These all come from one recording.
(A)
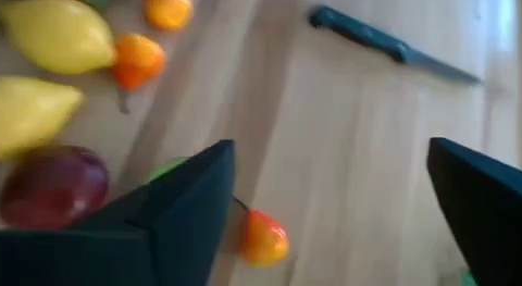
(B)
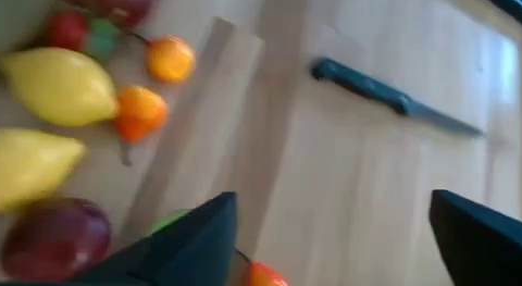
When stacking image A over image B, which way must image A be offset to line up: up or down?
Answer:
Down
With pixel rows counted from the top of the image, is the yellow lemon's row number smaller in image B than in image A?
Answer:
No
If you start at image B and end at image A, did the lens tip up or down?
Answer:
Down
